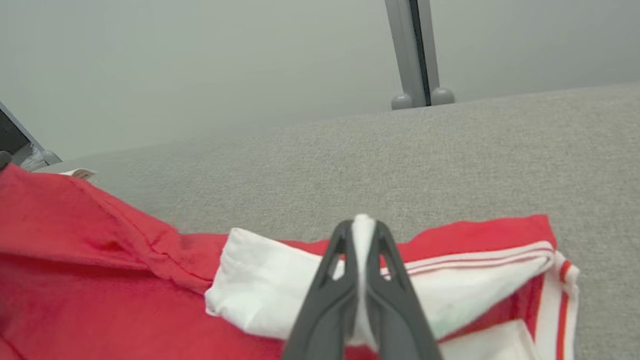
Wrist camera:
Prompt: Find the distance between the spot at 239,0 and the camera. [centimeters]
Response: The spot at 239,0 sits about 65.1 cm away.

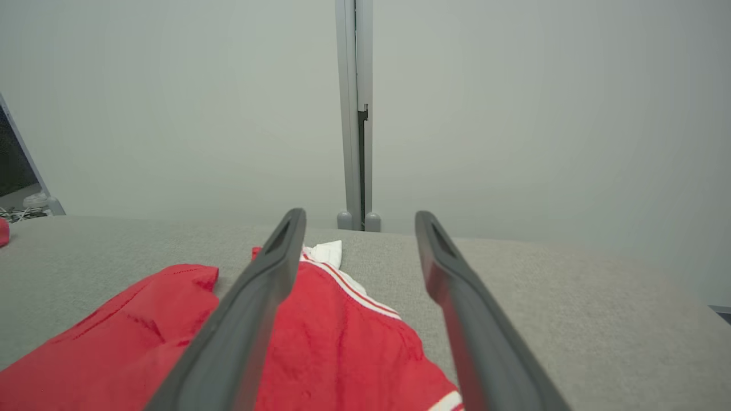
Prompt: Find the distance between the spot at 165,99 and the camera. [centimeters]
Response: The spot at 165,99 sits about 64.9 cm away.

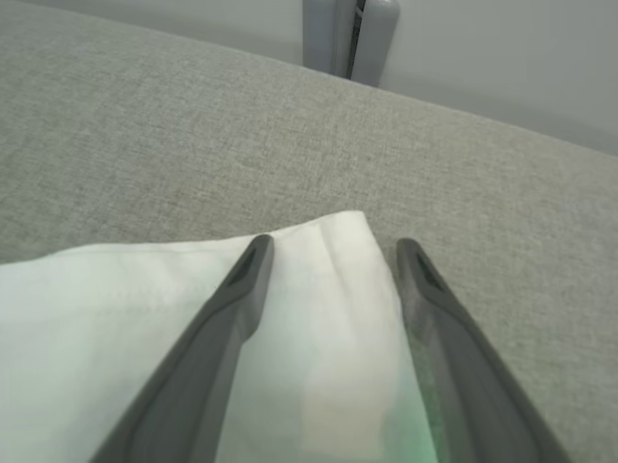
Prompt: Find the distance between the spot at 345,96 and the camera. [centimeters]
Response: The spot at 345,96 sits about 13.7 cm away.

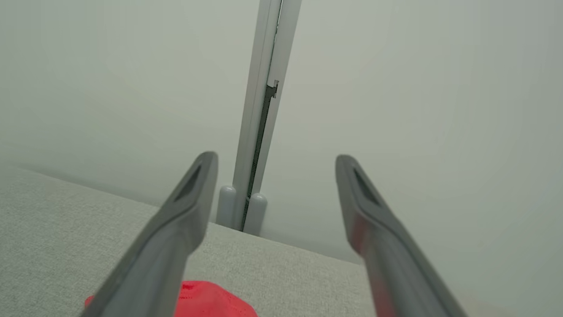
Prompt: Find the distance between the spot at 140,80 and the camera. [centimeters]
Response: The spot at 140,80 sits about 60.3 cm away.

